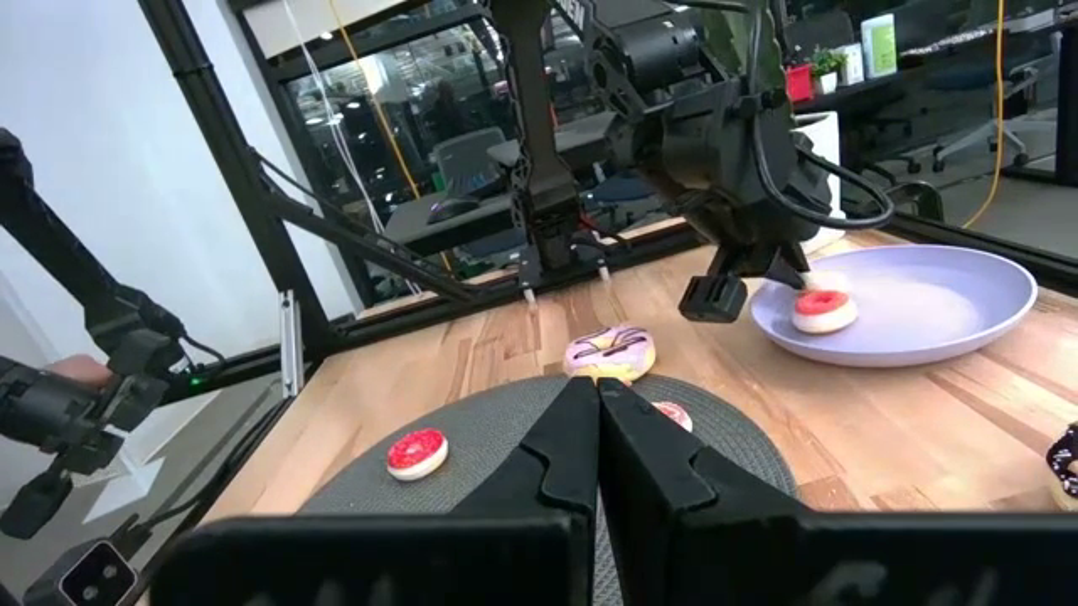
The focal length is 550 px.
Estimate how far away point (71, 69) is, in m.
2.469
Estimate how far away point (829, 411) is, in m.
0.366
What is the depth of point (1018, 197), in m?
2.677
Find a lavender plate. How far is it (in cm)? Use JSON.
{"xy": [940, 295], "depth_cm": 44.9}
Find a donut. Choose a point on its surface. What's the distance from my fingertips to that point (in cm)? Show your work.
Where the fingertips would meet: at (602, 399), depth: about 10.9 cm
Donut: at (612, 354), depth: about 47.2 cm
Forward = object depth - fingertip depth = 47.2 - 10.9 = 36.3 cm
Right of the fingertips: about 4.4 cm
Down from the fingertips: about 2.3 cm
Straight-line distance = sqrt(forward^2 + right^2 + down^2) = sqrt(36.3^2 + 4.4^2 + 2.3^2) = 36.6 cm
